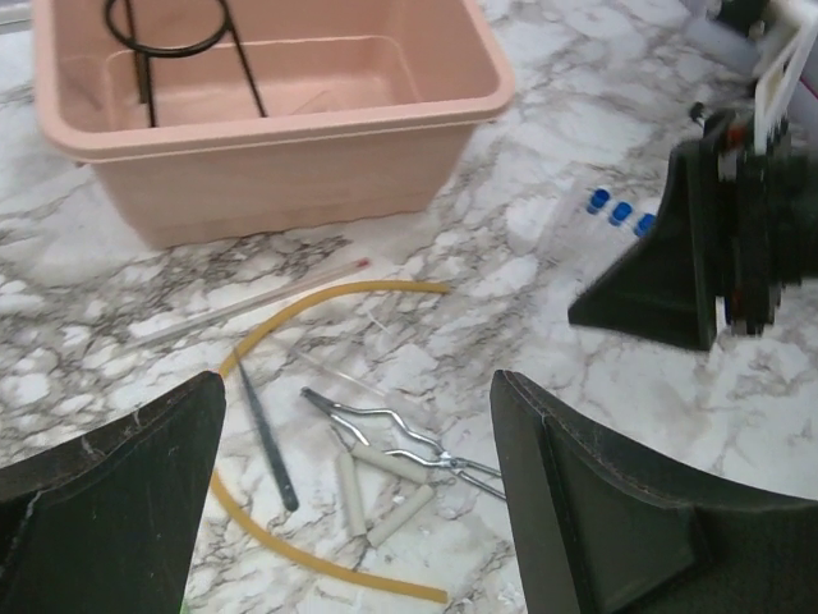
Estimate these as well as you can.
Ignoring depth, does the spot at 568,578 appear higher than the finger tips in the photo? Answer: no
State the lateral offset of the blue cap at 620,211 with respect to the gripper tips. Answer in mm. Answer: 185 right
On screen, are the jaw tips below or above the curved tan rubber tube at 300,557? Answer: above
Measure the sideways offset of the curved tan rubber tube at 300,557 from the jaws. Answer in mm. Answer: 48 left
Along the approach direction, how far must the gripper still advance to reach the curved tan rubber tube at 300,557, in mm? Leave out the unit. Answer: 27
